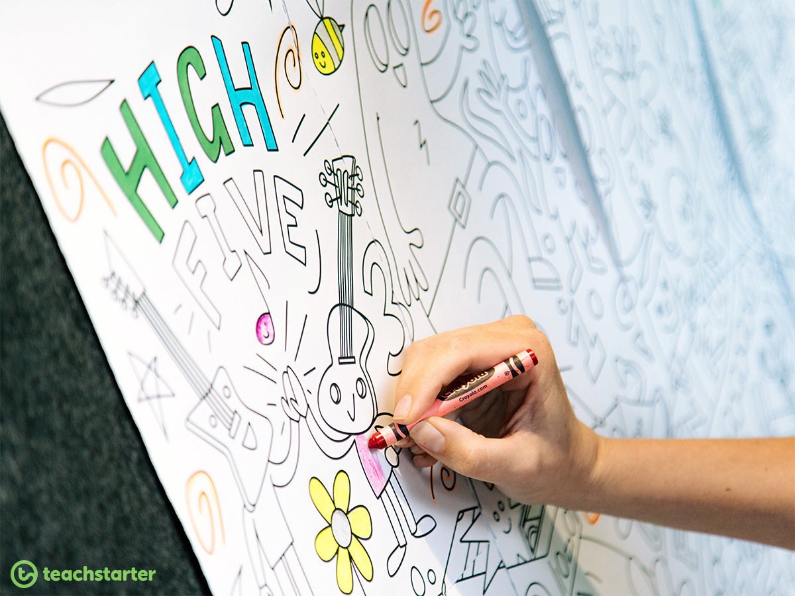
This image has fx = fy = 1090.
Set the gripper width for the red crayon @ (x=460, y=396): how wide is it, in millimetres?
8 millimetres

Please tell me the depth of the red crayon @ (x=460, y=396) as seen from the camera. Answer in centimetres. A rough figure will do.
48 centimetres

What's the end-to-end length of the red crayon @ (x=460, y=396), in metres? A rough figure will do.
0.08 metres

